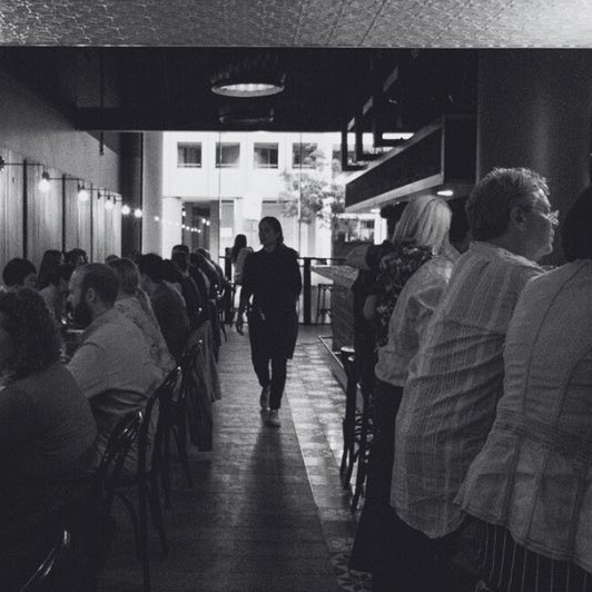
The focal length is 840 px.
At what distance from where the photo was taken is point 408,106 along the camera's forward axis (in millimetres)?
10088

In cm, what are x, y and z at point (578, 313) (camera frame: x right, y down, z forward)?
(57, 3, 165)

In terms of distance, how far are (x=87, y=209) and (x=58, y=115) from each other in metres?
2.63

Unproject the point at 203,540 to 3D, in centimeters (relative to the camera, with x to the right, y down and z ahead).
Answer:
(-47, 124, 436)

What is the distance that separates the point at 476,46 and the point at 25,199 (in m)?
8.16

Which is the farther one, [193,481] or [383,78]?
[383,78]

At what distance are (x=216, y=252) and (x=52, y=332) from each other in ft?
111

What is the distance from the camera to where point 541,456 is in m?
1.66

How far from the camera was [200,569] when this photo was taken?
13.0 ft

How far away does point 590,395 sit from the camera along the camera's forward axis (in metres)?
1.61

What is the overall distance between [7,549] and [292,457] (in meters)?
4.00

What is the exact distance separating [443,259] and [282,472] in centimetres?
295

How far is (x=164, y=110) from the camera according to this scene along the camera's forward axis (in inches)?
535

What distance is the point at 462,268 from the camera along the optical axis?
2.41 m

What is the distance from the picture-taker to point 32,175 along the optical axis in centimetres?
1174

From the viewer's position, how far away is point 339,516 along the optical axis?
187 inches

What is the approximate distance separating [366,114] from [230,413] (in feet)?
22.3

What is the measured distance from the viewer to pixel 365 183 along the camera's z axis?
599 inches

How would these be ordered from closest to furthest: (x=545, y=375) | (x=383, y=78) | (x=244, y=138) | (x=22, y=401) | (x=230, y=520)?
(x=545, y=375) < (x=22, y=401) < (x=230, y=520) < (x=383, y=78) < (x=244, y=138)

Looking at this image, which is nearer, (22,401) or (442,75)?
(22,401)

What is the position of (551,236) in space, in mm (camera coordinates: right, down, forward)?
(806, -188, 2589)

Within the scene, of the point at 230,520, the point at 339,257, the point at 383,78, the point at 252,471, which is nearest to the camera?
the point at 230,520
